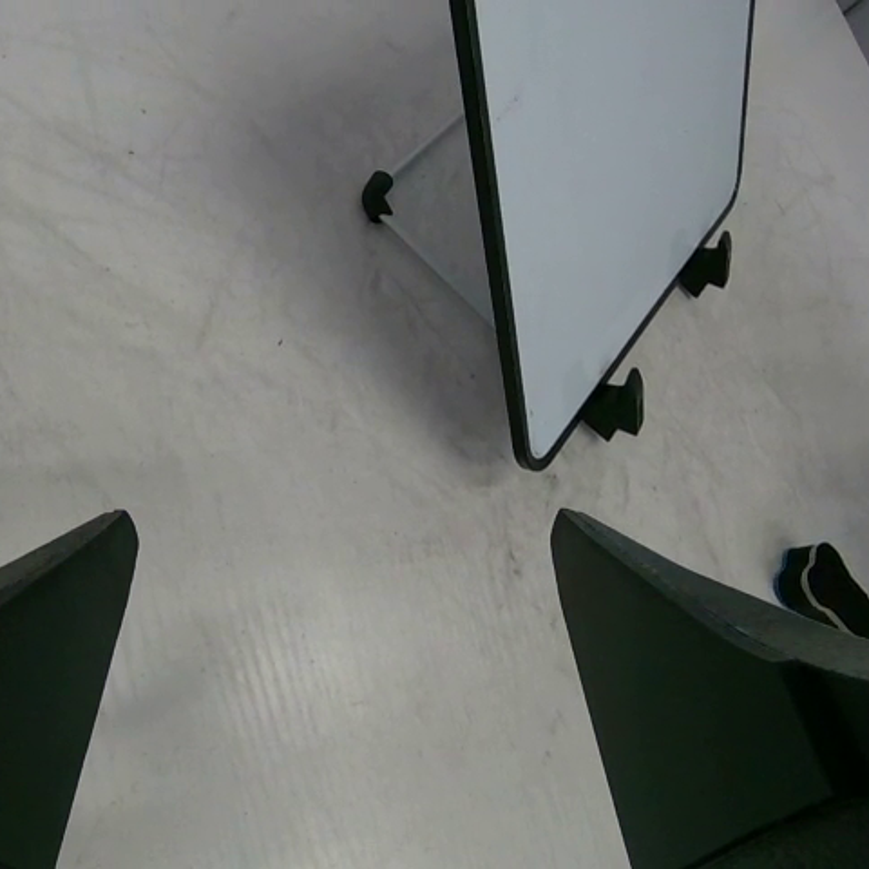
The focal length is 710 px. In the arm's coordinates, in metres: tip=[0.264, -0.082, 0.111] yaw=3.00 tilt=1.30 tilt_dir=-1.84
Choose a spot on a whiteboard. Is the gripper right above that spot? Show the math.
Whiteboard: at (605, 104)
Where the gripper would land: (212, 603)
Gap right in the image ≈ 0.113 m
Gap up in the image ≈ 0.181 m
Image right, in the arm's axes = (cos(yaw), sin(yaw)) = (cos(3.00), sin(3.00)) = (-0.990, 0.141)
Image up, in the arm's axes = (-sin(yaw), cos(yaw)) = (-0.141, -0.990)
Move = gap right × image right + gap up × image up = 0.113 × (-0.990, 0.141) + 0.181 × (-0.141, -0.990) = (-0.137, -0.163) m
New position = tip + move = (0.264, -0.082) + (-0.137, -0.163) = (0.127, -0.245) m
Length of the move = √((-0.137)² + (-0.163)²) = 0.213 m
Lined up (within 0.02 m)? 0.213 ≥ 0.02, so no
